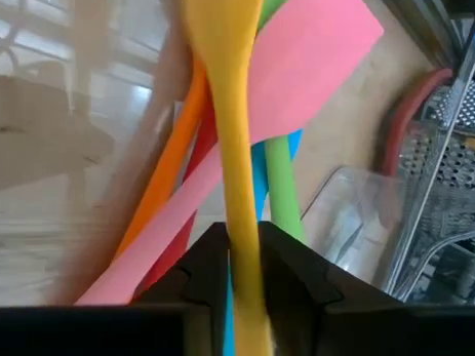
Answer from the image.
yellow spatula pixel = (x=231, y=141)
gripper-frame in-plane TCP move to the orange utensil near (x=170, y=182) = left 0.025 m, then up 0.008 m
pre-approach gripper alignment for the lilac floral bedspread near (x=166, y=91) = no lilac floral bedspread in this image
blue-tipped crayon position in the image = can't see any blue-tipped crayon
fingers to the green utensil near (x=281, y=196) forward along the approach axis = 0.021 m
